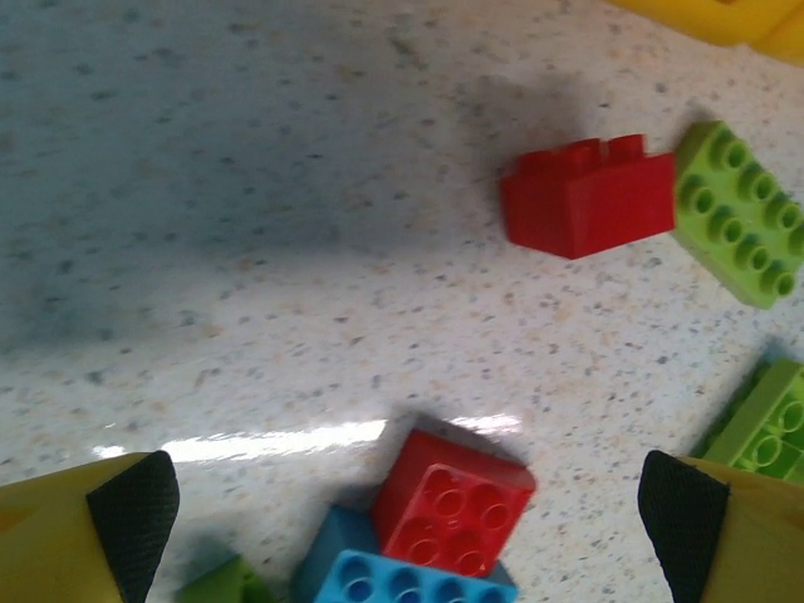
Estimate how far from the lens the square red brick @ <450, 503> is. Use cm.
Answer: 13.7 centimetres
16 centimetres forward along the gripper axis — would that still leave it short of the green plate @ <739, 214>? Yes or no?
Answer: no
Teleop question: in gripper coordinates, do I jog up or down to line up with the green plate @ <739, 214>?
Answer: up
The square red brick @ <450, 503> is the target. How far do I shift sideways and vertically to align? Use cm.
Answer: right: 1.2 centimetres; down: 4.0 centimetres
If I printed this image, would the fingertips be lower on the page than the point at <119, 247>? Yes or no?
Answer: yes
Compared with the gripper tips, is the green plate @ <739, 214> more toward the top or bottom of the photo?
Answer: top
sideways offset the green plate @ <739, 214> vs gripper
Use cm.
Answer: right: 10.5 centimetres
